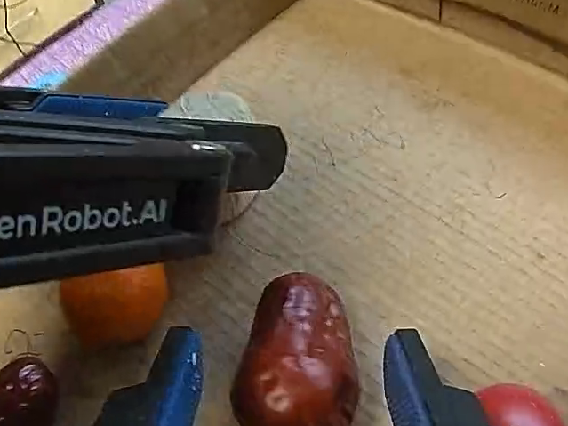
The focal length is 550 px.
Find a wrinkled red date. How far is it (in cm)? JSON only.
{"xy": [297, 377], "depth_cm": 11.6}
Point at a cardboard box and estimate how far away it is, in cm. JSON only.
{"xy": [519, 172], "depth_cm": 16.6}
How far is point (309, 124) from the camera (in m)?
0.196
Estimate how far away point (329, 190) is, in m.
0.177
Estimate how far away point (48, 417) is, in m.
0.143
